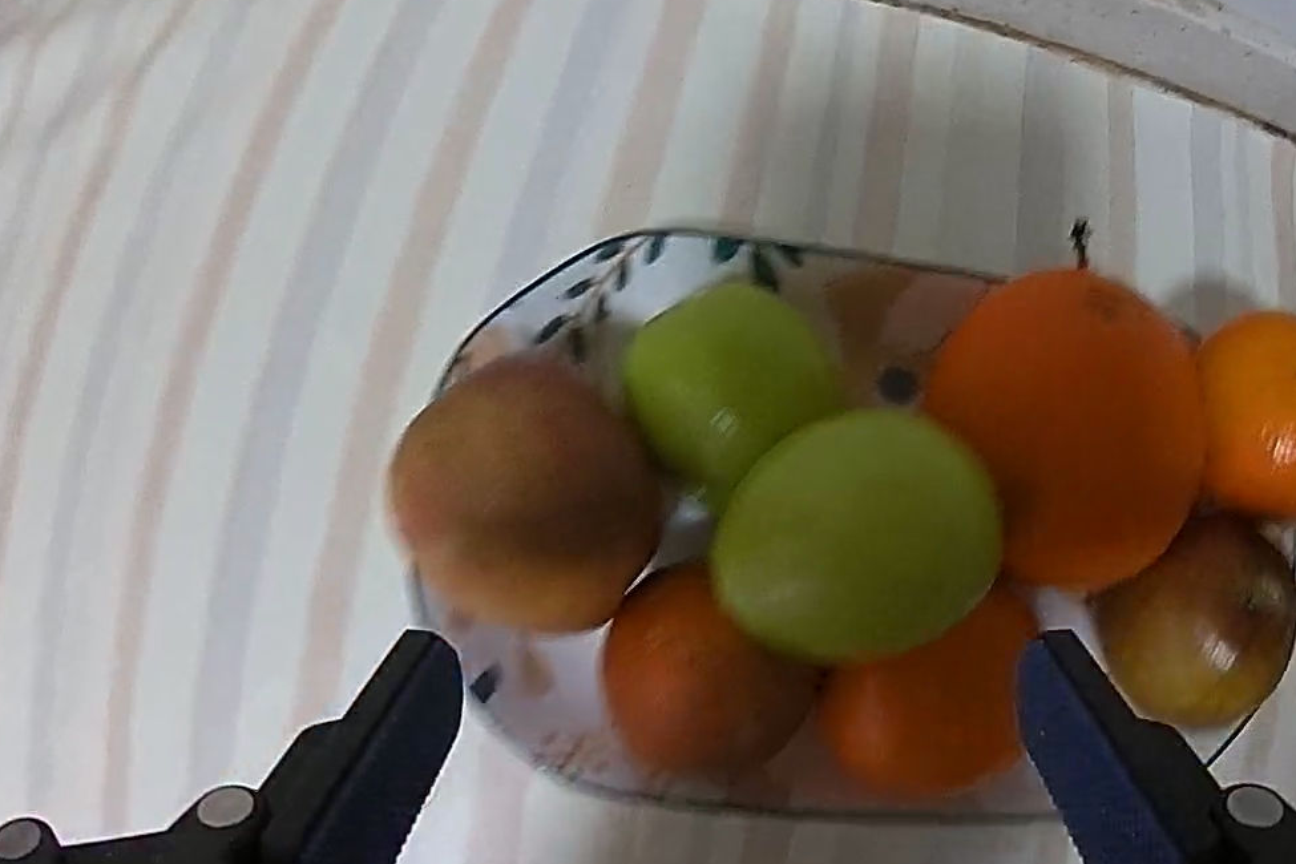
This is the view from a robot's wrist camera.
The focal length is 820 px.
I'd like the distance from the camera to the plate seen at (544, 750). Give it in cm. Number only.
19.7

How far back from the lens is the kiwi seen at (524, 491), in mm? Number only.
163

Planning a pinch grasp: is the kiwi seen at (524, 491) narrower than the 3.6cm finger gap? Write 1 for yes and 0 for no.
0

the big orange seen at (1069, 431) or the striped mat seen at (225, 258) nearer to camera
big orange

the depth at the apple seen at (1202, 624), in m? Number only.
0.182

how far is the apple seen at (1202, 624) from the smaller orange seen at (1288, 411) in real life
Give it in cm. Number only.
6.1

